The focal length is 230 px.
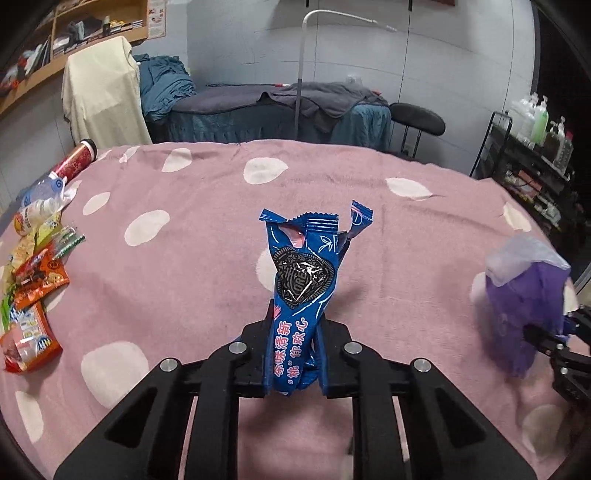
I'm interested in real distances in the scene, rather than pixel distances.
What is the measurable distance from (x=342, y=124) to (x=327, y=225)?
0.767 m

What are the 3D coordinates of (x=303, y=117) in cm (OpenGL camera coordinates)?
(2.5, 46.9, -72.2)

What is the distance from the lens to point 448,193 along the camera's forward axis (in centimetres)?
26.6

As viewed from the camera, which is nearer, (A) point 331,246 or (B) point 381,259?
(A) point 331,246

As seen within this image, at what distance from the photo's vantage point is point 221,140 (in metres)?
1.032

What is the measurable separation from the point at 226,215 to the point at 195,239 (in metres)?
0.049

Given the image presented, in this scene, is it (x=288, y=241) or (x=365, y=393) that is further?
(x=288, y=241)

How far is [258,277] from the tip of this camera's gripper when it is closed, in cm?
7.1

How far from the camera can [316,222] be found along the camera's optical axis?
0.393ft

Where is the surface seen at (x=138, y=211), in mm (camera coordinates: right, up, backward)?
(-240, 55, -280)

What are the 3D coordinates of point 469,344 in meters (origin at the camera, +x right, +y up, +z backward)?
(0.151, -0.084, -0.141)

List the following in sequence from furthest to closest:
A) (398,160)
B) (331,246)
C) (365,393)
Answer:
(398,160), (331,246), (365,393)

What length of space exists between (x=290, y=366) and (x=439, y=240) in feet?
0.679

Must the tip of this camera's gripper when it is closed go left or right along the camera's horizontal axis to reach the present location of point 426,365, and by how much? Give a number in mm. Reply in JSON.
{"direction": "right", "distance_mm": 44}

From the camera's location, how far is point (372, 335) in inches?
5.92

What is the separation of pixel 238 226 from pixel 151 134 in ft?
5.248

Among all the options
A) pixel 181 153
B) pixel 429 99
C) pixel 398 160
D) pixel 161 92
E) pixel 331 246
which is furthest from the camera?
pixel 161 92

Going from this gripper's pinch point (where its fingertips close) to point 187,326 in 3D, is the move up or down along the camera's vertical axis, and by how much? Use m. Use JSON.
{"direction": "down", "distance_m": 0.028}

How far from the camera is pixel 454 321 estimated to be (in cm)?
15.3

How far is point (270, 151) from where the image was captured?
36.5cm

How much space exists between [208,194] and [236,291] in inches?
6.85

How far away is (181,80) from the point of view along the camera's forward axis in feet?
3.988

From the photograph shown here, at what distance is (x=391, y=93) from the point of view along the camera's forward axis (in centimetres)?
102.2

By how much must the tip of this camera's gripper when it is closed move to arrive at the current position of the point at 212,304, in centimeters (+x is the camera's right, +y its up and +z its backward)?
(-6.9, -1.2, -4.4)

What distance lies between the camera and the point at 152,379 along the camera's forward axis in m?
0.053

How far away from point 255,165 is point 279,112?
1.857 feet

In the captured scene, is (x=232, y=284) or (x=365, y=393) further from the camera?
(x=232, y=284)
